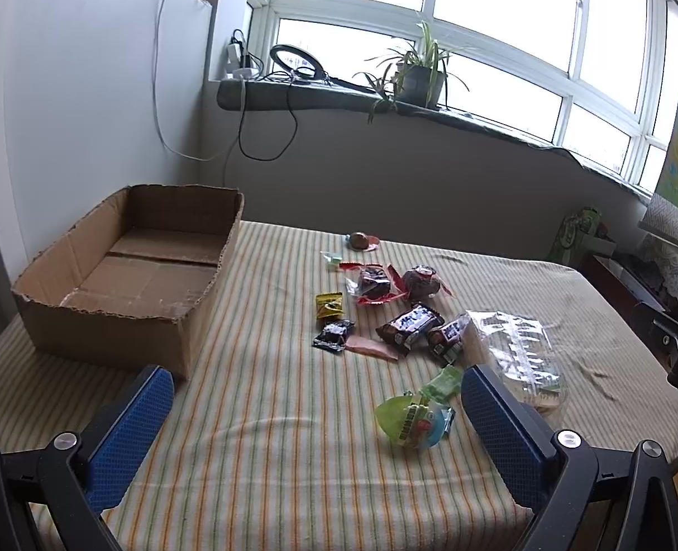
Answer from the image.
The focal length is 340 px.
**Question:** How much further from the lens than point <344, 540> is point <79, 25> (mm)? Answer in JSON.
**Answer:** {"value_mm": 69}

**Question:** What is the true 3D distance from point <79, 25> to point <394, 374> (mm)? Answer in JSON.
**Answer:** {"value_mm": 506}

**Question:** Tell me the distance between point <344, 540> and point <514, 279>. Answer in mm. Answer in JSON.
**Answer:** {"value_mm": 444}

**Question:** Now determine: point <343, 5> or point <394, 374>, which is farther from the camera? Answer in JSON.
**Answer:** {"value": "point <343, 5>"}

**Question:** At what distance from the camera does point <274, 33> appear (mm)? Answer in JSON.
**Answer:** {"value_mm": 1233}

**Question:** Say the depth of point <514, 279>. Answer in mm. Answer in JSON.
**Answer:** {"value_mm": 482}

